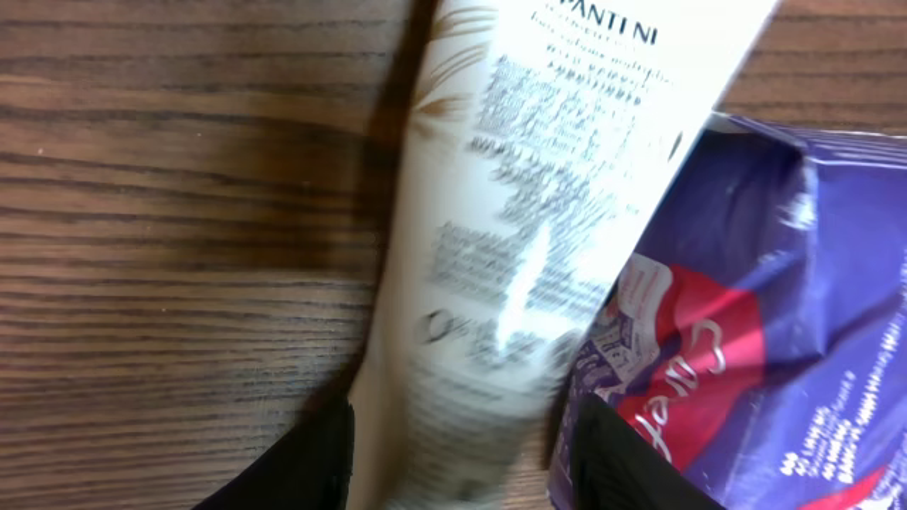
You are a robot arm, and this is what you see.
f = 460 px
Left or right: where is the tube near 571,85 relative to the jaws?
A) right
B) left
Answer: A
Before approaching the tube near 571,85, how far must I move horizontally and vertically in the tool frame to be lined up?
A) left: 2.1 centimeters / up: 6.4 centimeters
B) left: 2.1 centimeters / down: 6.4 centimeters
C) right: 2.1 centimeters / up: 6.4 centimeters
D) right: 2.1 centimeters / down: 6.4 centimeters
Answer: C
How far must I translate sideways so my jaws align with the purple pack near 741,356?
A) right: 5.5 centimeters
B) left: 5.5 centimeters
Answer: A
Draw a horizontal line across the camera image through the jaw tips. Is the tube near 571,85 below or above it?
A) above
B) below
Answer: A
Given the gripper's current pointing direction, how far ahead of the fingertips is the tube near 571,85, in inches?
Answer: 0.6 inches
